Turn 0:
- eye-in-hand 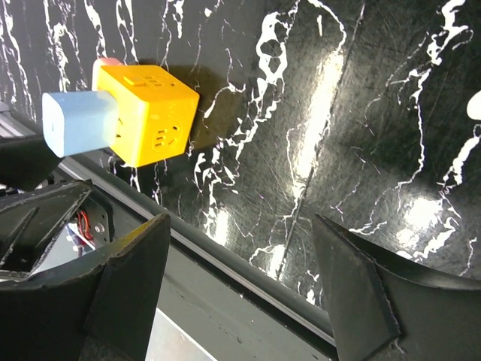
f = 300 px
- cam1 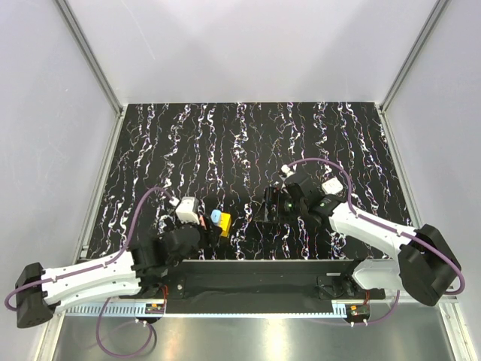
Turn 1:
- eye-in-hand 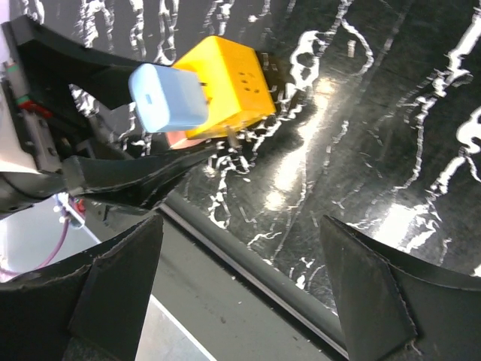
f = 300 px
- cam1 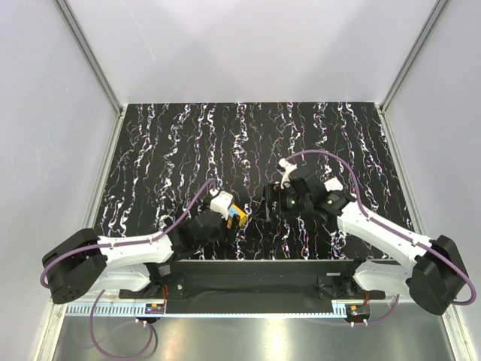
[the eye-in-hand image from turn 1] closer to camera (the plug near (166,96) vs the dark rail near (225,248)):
The plug.
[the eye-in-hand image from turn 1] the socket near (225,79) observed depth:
20.6 cm.
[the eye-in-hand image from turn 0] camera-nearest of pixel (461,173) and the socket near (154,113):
Pixel (461,173).
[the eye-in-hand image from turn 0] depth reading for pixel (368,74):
16.8 cm.
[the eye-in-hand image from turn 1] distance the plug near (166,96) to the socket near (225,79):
4.4 cm.
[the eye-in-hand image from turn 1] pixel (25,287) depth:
6.3 cm.
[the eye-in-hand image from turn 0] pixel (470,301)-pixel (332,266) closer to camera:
Pixel (470,301).
